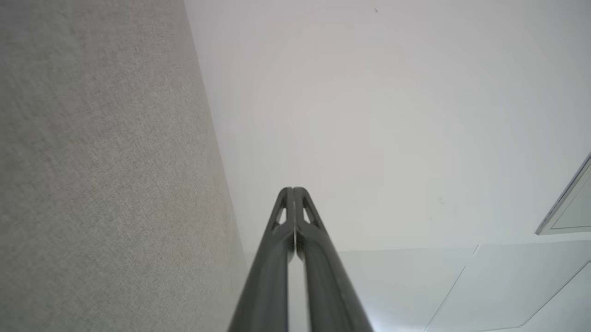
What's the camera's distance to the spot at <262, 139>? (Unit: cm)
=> 56.5cm
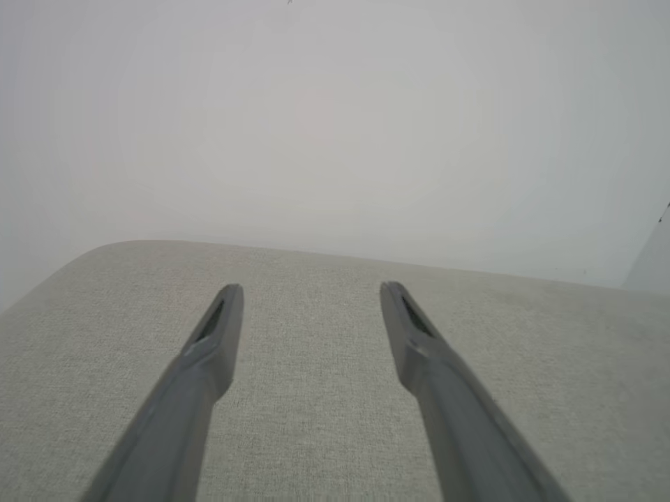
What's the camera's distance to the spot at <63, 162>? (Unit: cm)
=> 58.8cm
